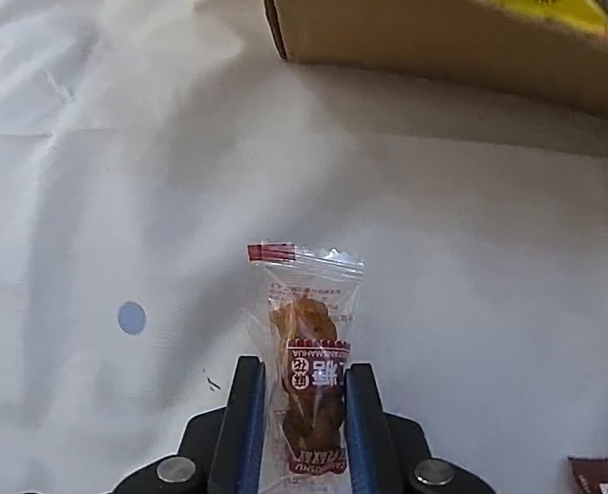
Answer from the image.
Prompt: How far off is the open brown cardboard box at (460, 50) from whoever took this picture in centimetres?
Response: 12.9 cm

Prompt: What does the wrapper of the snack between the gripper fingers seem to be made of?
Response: Clear plastic with printing

Prompt: Length of the straight line joining the white cloth-covered tabletop at (41, 154) and the open brown cardboard box at (460, 50) in centimetres?
Response: 14.2 cm

Prompt: Tell me the distance between the camera and the white cloth-covered tabletop at (41, 154). Answer in centimetres.
Response: 15.6 cm

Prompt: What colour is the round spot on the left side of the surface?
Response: Greyish blue

Prompt: camera to point (105, 201) distance pls
Answer in centimetres.
Response: 15.3 cm

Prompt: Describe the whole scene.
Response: A gripper with two dark fingers is around a small wrapped snack, above a wrinkled pale surface. Part of a box is at the top right, with something inside it. The corner of another item pokes in at the lower right edge.

